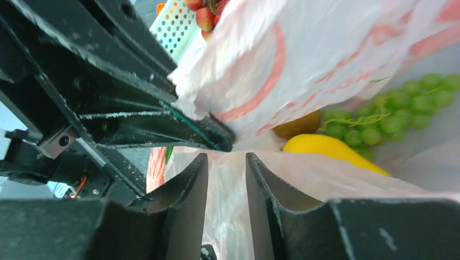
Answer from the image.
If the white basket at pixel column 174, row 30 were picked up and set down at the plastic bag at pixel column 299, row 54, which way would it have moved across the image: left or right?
right

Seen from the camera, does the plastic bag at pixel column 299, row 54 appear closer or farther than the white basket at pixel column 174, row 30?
closer

